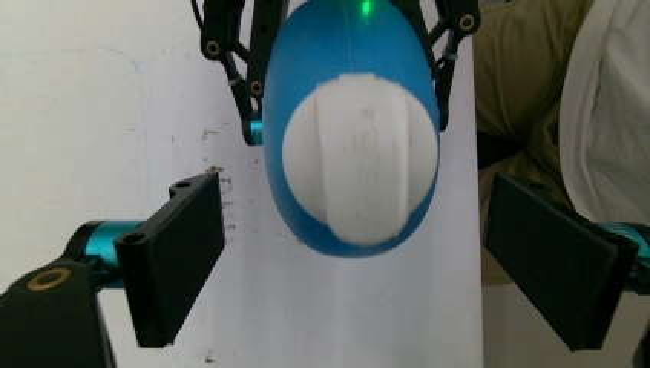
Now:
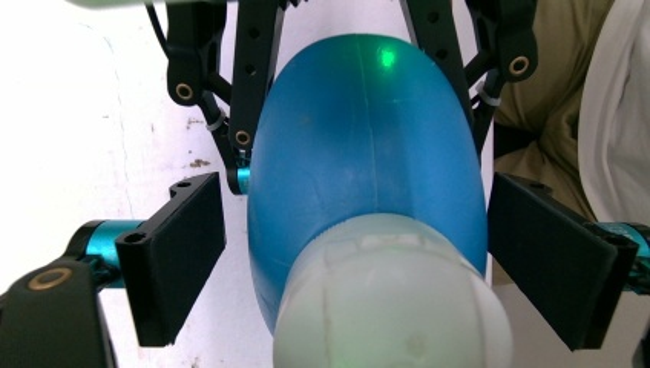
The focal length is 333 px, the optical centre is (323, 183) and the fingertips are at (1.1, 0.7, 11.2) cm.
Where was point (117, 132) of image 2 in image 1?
[141, 143]
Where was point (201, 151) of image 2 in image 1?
[216, 158]
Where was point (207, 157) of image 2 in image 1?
[221, 163]
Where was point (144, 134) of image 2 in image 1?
[165, 144]
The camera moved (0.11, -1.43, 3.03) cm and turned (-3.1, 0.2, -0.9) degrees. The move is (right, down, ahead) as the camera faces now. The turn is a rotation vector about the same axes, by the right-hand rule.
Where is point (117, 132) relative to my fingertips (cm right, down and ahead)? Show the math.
Match in image 1: (141, 143)
Lens distortion: small
Without the rotation = (141, 143) rotated by (3.1, -0.2, 0.9) degrees = (139, 122)
Shift in x = 139 − 117 = 22 px
Pixels from centre = 139 − 323 = -184 px
Depth = (focal length × move right − pixels from centre × move ahead) ÷ shift = (333 × 0.11 − (-184) × 3.03) ÷ 22 = (36.63 − (-557.52)) ÷ 22 = 594.15 ÷ 22 = 27.0 cm
Right of the camera ≈ -16.9 cm
Down from the camera ≈ -4.1 cm
Offset = (right, down, depth) − fingertips = (-16.9, -4.1, 27.0) − (1.1, 0.7, 11.2) = (-18.0, -4.8, 15.8) cm
Between the fingers? no
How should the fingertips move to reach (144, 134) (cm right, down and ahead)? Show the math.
Match in image 1: (165, 144)
Lens distortion: small
Without the rotation = (165, 144) rotated by (3.1, -0.2, 0.9) degrees = (163, 123)
Shift in x = 163 − 144 = 19 px
Pixels from centre = 163 − 323 = -160 px
Depth = (focal length × move right − pixels from centre × move ahead) ÷ shift = (333 × 0.11 − (-160) × 3.03) ÷ 19 = (36.63 − (-484.8)) ÷ 19 = 521.43 ÷ 19 = 27.4 cm
Right of the camera = (x − centre x) × depth ÷ focal length = (144 − 323) × 27.4 ÷ 333 = -14.7 cm
Down from the camera = (y − centre y) × depth ÷ focal length = (134 − 183) × 27.4 ÷ 333 = -4.0 cm
Offset = (right, down, depth) − fingertips = (-14.7, -4.0, 27.4) − (1.1, 0.7, 11.2) = (-15.8, -4.7, 16.2) cm
Between the fingers? no
